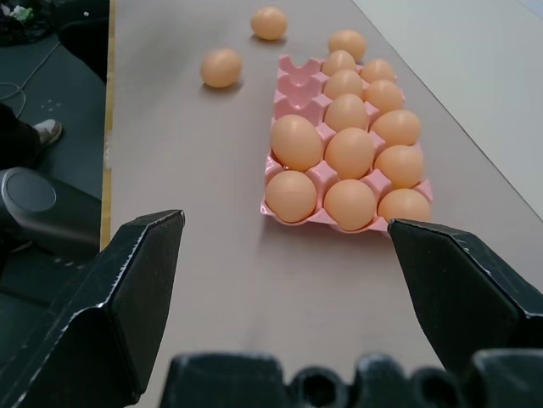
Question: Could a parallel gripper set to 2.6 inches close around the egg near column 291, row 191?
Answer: yes

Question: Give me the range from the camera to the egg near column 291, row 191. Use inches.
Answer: 9.5 inches

